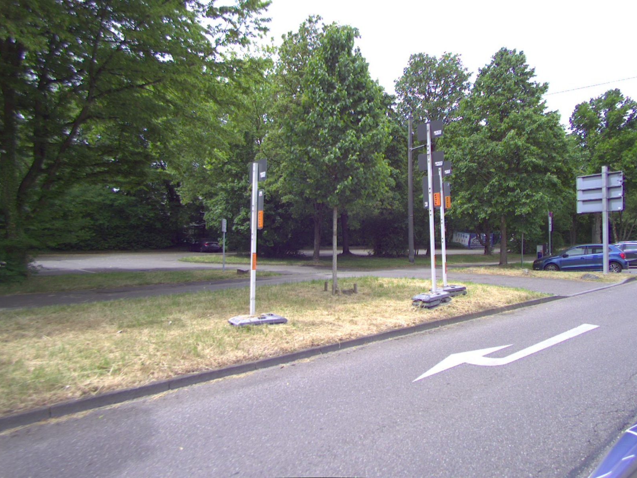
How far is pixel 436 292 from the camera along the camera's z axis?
7.77 metres

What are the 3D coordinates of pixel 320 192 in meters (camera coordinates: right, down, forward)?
(0.06, -1.12, 9.96)

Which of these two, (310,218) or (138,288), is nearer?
(138,288)

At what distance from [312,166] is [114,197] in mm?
34677

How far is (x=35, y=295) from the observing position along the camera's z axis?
33.0 ft

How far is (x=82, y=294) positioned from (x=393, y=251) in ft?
69.1

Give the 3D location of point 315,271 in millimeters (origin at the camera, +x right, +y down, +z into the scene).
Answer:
(-150, 1425, 17963)

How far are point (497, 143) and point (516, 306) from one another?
12.4 metres

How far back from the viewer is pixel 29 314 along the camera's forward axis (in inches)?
285

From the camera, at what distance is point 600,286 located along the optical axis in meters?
12.4

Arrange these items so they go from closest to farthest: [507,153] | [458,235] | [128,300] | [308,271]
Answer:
[128,300] → [308,271] → [507,153] → [458,235]

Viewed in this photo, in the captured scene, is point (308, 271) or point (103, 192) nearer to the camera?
point (308, 271)

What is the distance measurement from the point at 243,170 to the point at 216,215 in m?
3.76

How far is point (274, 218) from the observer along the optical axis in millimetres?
24752

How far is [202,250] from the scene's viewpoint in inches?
1516

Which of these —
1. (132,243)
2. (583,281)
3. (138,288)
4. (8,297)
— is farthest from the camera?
(132,243)

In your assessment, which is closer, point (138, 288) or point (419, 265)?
point (138, 288)

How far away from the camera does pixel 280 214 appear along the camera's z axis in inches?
1063

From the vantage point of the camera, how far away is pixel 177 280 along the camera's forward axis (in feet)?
45.1

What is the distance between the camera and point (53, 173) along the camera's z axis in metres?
12.0

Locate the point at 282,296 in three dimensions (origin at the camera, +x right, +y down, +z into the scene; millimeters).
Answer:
(-831, 1266, 9045)

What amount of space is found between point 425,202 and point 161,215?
36.2 meters

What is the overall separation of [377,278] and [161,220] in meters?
31.6
